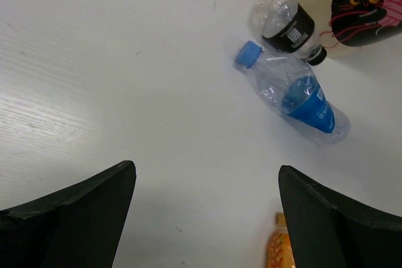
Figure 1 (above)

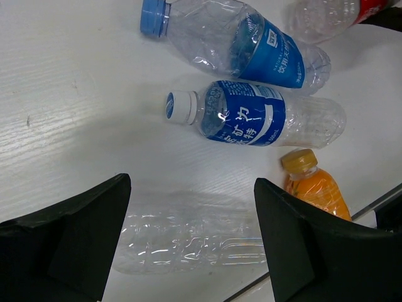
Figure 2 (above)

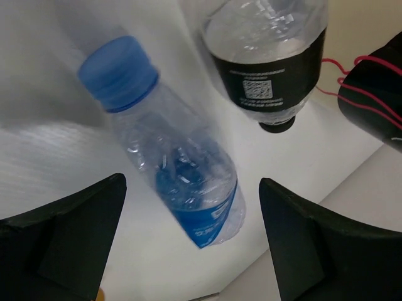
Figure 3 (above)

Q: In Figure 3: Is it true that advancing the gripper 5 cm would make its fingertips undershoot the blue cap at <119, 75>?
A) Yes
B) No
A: B
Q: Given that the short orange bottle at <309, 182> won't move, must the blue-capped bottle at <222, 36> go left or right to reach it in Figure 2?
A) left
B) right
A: B
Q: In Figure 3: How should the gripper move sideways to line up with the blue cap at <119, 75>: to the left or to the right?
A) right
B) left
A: B
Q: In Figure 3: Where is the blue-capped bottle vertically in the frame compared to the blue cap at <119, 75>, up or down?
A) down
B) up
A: A
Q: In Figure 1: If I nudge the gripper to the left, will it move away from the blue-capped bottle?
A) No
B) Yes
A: B
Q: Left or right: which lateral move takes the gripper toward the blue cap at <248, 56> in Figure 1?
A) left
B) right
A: B
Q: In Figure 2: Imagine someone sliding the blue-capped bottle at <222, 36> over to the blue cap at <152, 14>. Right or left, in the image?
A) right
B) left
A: B
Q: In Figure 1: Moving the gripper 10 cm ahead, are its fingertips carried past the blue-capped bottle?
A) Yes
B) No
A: B
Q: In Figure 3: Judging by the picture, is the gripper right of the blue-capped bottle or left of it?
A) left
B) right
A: B
